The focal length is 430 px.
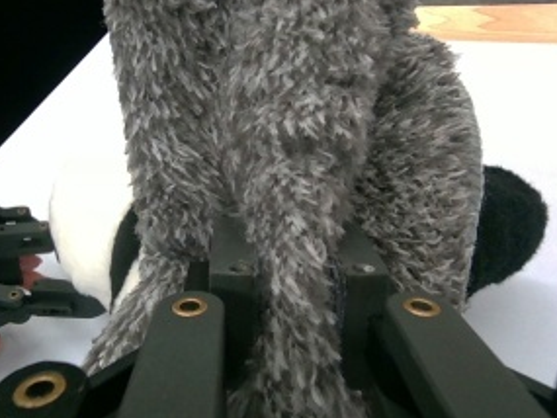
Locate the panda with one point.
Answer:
(507,219)

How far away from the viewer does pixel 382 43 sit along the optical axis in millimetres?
90

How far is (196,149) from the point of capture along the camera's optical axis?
0.094 metres

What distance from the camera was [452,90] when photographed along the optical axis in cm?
10.3

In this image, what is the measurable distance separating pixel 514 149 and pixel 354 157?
0.208 metres

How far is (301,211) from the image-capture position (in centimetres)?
8.2

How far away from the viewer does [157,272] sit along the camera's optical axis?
0.097 meters

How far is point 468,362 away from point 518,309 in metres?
0.172

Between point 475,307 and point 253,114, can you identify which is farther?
point 475,307

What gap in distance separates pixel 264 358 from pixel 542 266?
0.620 feet

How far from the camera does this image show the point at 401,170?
10.5 centimetres

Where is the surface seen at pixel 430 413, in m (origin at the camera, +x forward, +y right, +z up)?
(0.056, 0.020, -0.027)

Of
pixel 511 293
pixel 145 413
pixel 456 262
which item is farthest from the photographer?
pixel 511 293

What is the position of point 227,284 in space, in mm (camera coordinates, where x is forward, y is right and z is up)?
(76, -9, -14)

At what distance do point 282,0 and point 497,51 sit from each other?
0.271 m

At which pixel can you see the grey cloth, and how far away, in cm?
(292, 127), 8.4 cm

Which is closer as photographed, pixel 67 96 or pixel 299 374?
pixel 299 374

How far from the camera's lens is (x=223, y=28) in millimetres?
92

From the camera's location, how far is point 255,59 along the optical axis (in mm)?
87
